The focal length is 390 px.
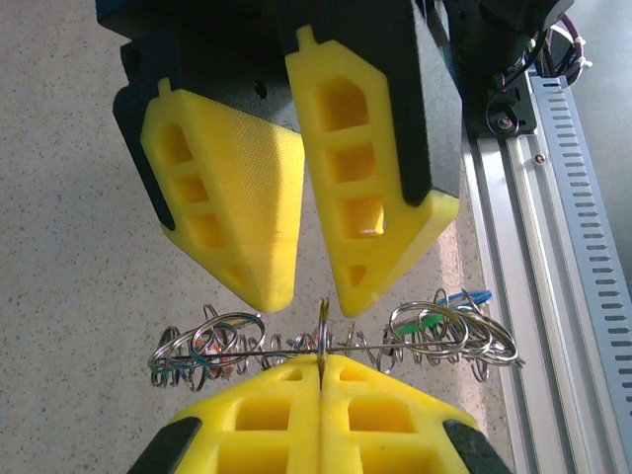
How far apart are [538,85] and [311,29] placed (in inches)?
17.31

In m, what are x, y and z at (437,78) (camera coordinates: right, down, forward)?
(0.024, -0.031, 0.076)

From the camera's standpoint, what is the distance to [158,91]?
0.309 ft

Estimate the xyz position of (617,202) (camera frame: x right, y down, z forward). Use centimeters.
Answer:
(29.7, -3.3, 37.4)

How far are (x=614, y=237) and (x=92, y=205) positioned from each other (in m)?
0.517

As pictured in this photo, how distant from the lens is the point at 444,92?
8.0 cm

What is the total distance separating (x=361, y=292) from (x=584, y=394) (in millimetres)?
339

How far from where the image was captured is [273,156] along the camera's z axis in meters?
0.118

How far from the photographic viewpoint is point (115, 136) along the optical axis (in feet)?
1.362

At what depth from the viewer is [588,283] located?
0.350 m

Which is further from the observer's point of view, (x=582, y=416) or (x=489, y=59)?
(x=489, y=59)

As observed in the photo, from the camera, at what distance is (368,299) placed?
91mm

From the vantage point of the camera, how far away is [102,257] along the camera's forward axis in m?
0.374

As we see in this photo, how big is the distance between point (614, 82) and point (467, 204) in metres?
0.228

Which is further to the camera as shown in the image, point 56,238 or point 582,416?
point 56,238

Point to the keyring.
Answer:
(375, 348)

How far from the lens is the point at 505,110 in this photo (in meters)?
0.400

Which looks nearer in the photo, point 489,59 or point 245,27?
point 245,27
